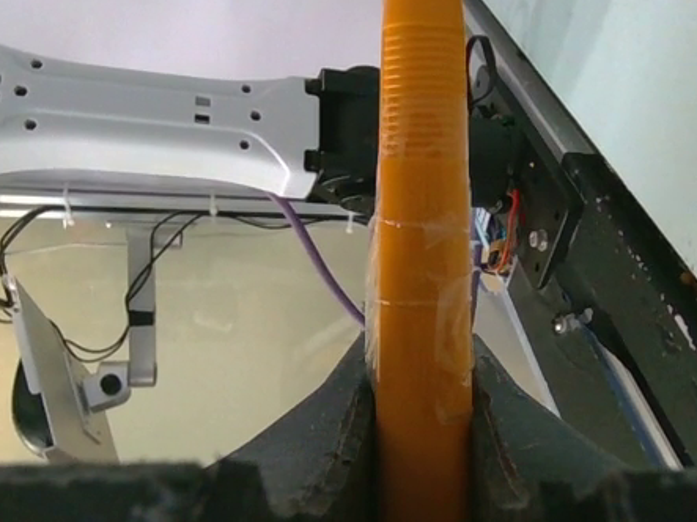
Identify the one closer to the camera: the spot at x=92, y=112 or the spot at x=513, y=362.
spot at x=92, y=112
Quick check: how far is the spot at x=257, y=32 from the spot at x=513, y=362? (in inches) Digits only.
17.4
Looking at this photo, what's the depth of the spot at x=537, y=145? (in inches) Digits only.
16.8
